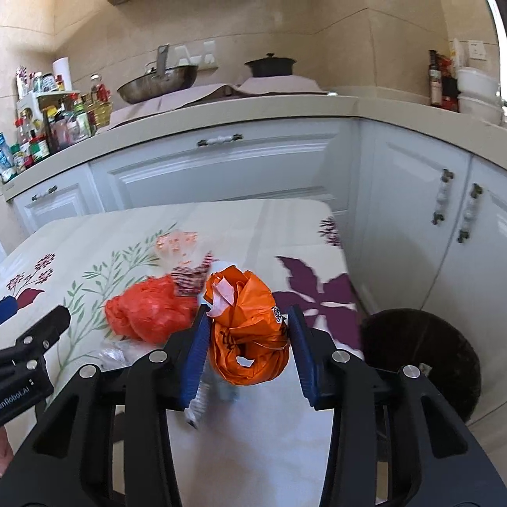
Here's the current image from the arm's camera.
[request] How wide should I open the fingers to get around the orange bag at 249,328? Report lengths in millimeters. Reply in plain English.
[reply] The breadth of the orange bag at 249,328 is about 34 millimeters.
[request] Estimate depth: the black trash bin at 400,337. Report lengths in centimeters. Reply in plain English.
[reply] The black trash bin at 400,337 lies at roughly 40.0 centimeters from the camera.
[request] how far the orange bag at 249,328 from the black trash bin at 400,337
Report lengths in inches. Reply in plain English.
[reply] Measured point to point, the orange bag at 249,328 and the black trash bin at 400,337 are 17.6 inches apart.
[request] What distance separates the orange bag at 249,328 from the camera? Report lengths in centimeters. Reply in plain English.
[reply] The z-distance from the camera to the orange bag at 249,328 is 10.5 centimeters.
